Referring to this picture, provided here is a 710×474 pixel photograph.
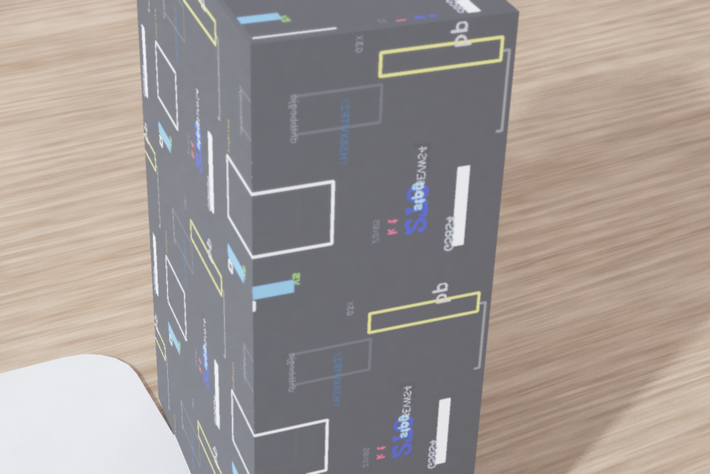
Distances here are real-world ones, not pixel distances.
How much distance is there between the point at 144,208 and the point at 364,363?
228 millimetres

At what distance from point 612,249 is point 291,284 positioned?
0.784 feet

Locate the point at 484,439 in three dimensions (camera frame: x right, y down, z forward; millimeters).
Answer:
(38, 60, 411)

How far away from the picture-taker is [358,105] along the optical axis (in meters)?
0.276

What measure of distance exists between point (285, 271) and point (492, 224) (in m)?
0.048

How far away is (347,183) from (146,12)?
0.091 meters

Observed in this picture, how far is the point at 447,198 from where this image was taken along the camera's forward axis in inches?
11.64

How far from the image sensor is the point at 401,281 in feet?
0.992

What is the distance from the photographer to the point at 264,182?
277 mm

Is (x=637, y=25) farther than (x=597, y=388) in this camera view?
Yes

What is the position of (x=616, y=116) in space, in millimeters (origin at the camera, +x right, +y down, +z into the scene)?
(113, -52, 599)

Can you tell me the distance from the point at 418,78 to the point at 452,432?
0.314 feet

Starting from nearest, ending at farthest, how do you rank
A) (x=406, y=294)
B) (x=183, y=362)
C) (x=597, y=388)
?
(x=406, y=294)
(x=183, y=362)
(x=597, y=388)

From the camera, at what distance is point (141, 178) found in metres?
0.539

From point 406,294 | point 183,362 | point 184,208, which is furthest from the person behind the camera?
point 183,362

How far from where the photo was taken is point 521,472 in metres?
0.399

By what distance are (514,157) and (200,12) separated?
28.9 centimetres

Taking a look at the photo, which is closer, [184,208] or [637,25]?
[184,208]

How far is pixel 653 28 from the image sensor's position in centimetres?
68.3

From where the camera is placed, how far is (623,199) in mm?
537

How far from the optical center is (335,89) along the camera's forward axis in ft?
0.892

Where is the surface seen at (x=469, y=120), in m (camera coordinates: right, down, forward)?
(0.024, -0.024, 0.287)

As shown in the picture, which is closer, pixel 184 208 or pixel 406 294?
pixel 406 294
